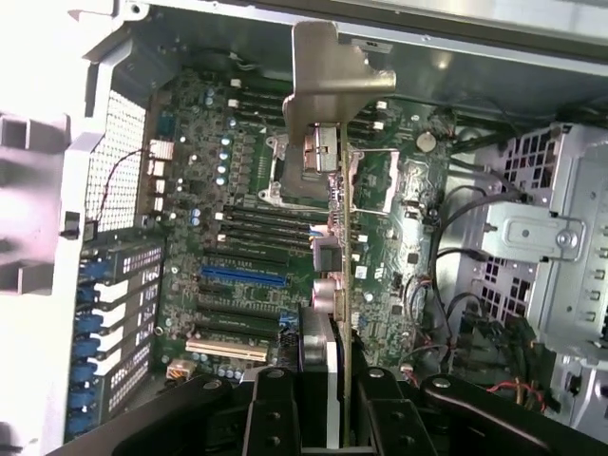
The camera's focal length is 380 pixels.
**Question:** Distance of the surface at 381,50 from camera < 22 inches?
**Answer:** Yes.

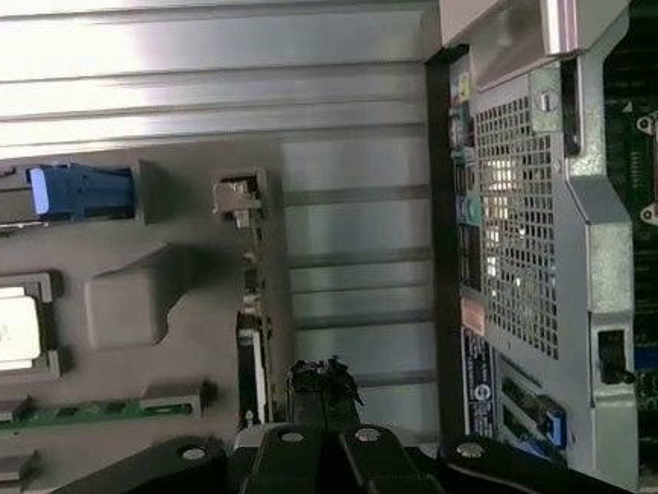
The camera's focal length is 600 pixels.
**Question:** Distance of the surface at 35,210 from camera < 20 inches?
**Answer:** Yes.

